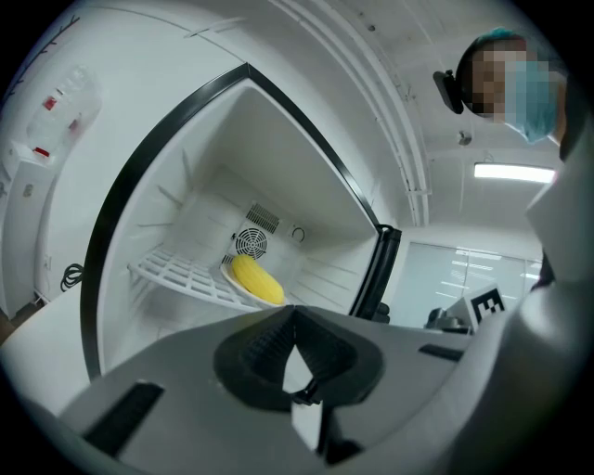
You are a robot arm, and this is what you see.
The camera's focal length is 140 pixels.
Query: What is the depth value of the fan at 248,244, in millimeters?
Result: The fan at 248,244 appears at a camera distance of 331 mm.
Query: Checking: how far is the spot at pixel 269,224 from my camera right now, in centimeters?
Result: The z-distance from the camera to the spot at pixel 269,224 is 36.8 cm.
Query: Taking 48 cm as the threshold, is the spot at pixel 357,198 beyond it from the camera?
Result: no
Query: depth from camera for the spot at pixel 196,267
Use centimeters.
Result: The distance between the lens and the spot at pixel 196,267 is 21.8 cm.
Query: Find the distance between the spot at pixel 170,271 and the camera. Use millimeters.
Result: The camera is separated from the spot at pixel 170,271 by 144 mm.
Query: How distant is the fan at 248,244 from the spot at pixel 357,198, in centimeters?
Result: The spot at pixel 357,198 and the fan at 248,244 sit about 26.2 cm from each other.
